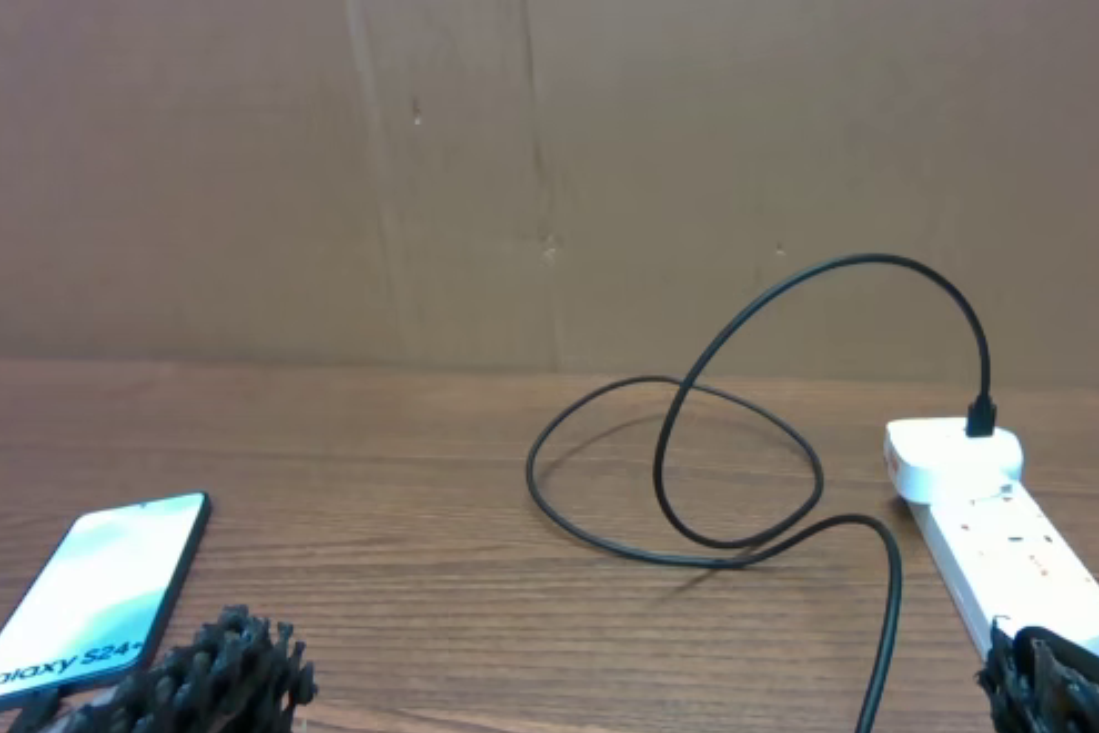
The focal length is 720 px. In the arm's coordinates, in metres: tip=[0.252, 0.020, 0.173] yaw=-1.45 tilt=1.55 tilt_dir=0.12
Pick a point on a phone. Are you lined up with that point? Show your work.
Phone: at (81, 631)
Going straight down, the gripper lands: below the picture
Gap right in the picture ≈ -0.290 m
Gap up in the picture ≈ 0.196 m
Picture right, in the arm's axes = (cos(yaw), sin(yaw)) = (cos(-1.45), sin(-1.45)) = (0.121, -0.993)
Picture up, in the arm's axes = (-sin(yaw), cos(yaw)) = (0.993, 0.121)
Move = gap right · picture right + gap up · picture up = -0.290 · (0.121, -0.993) + 0.196 · (0.993, 0.121) = (0.160, 0.312) m
Target = tip + move = (0.252, 0.020) + (0.160, 0.312) = (0.412, 0.332) m
Length of the move = √(0.160² + 0.312²) = 0.351 m
Lined up (within 0.02 m)? 0.351 ≥ 0.02, so no
